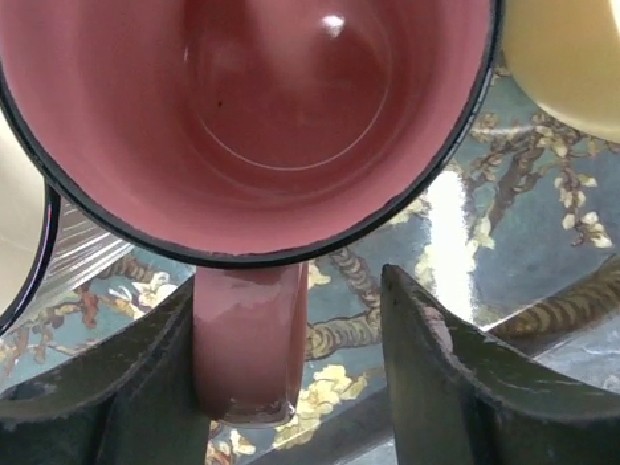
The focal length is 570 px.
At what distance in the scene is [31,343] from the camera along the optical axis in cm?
23.1

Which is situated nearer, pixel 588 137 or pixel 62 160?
pixel 62 160

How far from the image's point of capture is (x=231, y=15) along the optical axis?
0.163 meters

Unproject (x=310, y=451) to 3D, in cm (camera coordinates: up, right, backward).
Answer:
(-8.9, 0.0, -23.7)

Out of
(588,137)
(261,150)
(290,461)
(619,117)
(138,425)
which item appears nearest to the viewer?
(138,425)

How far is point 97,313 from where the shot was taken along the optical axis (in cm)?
22.7

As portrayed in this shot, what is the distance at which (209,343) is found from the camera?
0.358 ft

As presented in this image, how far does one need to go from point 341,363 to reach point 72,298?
0.357 ft

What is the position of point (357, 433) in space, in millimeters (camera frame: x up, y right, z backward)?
(-80, 19, -232)

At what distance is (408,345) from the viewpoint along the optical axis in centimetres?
10.0

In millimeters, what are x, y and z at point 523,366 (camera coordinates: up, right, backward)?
(-20, 31, -85)

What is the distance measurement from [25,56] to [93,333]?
14.7 cm

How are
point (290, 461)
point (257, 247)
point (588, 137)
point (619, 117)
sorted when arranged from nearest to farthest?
point (257, 247) → point (619, 117) → point (588, 137) → point (290, 461)

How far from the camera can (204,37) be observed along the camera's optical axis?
16.4 cm

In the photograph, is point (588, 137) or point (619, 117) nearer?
point (619, 117)

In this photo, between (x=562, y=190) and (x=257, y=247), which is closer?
(x=257, y=247)

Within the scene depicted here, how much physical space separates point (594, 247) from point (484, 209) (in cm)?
4.4

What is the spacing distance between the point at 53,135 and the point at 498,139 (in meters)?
0.156

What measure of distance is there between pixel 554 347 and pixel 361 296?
7.2 cm

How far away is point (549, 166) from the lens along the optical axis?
0.209 meters

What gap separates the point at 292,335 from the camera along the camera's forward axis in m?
0.117

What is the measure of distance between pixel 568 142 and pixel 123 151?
16.0cm

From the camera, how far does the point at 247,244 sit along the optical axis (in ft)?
0.330
